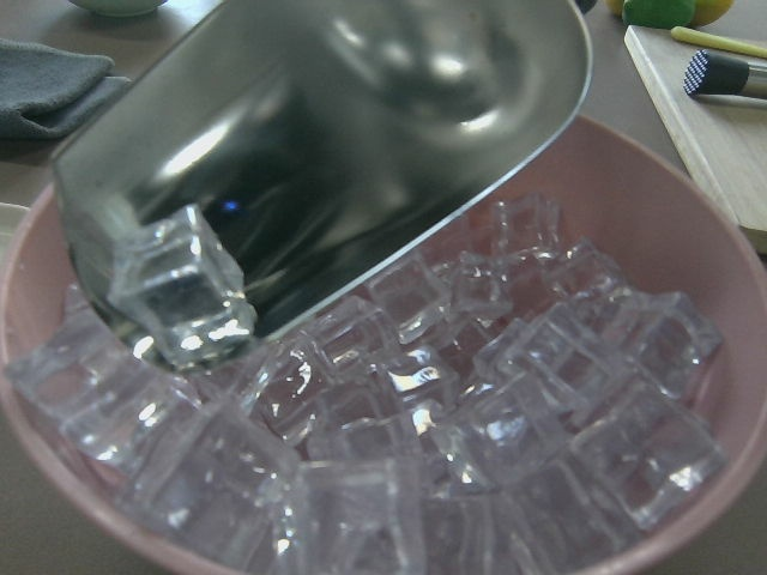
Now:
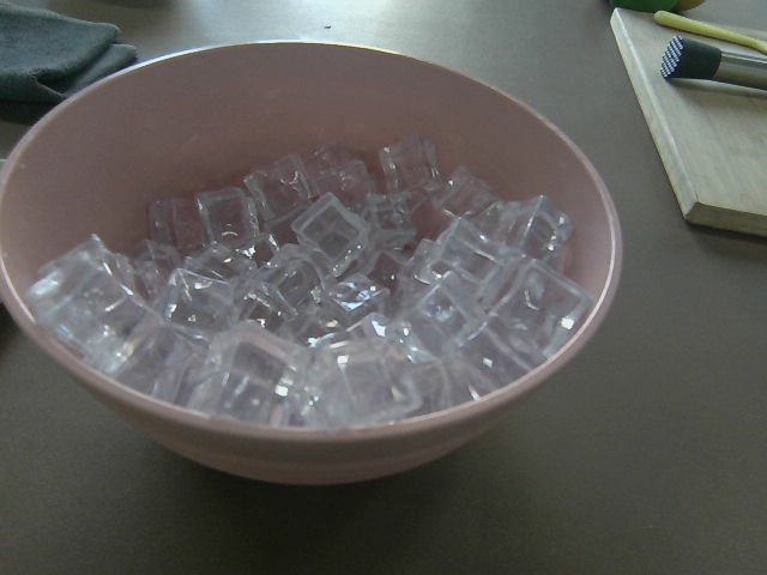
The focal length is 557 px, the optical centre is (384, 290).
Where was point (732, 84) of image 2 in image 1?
[762, 99]
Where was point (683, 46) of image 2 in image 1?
[708, 60]
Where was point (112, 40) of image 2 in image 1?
[105, 72]
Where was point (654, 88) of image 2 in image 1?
[679, 105]
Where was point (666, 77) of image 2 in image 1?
[690, 93]
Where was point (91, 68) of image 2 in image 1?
[82, 102]
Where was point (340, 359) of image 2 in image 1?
moved
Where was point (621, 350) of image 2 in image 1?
hidden
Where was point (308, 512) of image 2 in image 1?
out of view
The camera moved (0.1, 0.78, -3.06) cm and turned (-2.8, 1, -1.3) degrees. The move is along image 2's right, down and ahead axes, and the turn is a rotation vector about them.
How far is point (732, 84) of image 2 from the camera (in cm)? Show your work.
Same point in image 1: (762, 99)
Lens distortion: small
Corrected for the turn = (762, 99) rotated by (2.8, -1, 1.3) degrees = (759, 79)
Shift in x = 759 − 732 = 27 px
Pixels from centre = 759 − 384 = 375 px
Depth = (focal length × move right − pixels from centre × move ahead) ÷ shift = (557 × 0.1 − 375 × (-3.06)) ÷ 27 = (55.7 − (-1147.5)) ÷ 27 = 1203.2 ÷ 27 = 44.6 cm
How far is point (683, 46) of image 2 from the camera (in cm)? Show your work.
Same point in image 1: (708, 60)
Lens distortion: small
Corrected for the turn = (708, 60) rotated by (2.8, -1, 1.3) degrees = (707, 37)
Shift in x = 707 − 683 = 24 px
Pixels from centre = 707 − 384 = 323 px
Depth = (focal length × move right − pixels from centre × move ahead) ÷ shift = (557 × 0.1 − 323 × (-3.06)) ÷ 24 = (55.7 − (-988.38)) ÷ 24 = 1044.08 ÷ 24 = 43.5 cm
